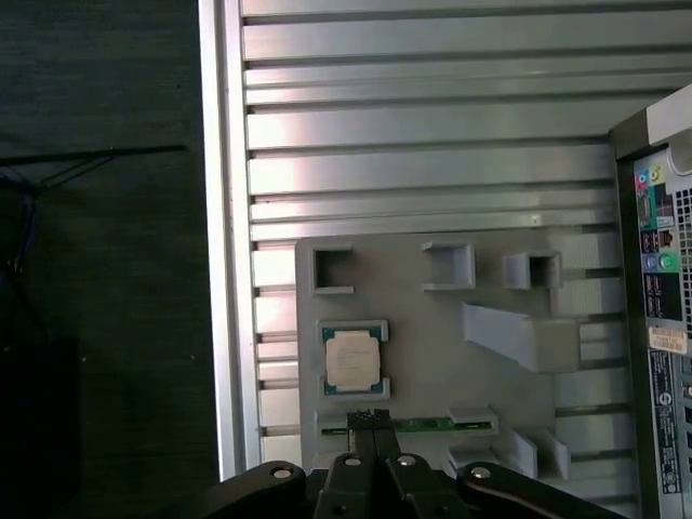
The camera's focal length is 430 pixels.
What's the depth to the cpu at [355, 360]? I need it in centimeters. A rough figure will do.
35 centimeters.
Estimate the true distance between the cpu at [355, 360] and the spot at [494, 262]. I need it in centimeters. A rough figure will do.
15 centimeters.
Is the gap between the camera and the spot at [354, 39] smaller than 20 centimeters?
No.
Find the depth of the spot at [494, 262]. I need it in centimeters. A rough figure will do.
37 centimeters.
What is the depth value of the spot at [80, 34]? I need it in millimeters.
1235 millimeters.
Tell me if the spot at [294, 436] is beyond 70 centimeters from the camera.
No.
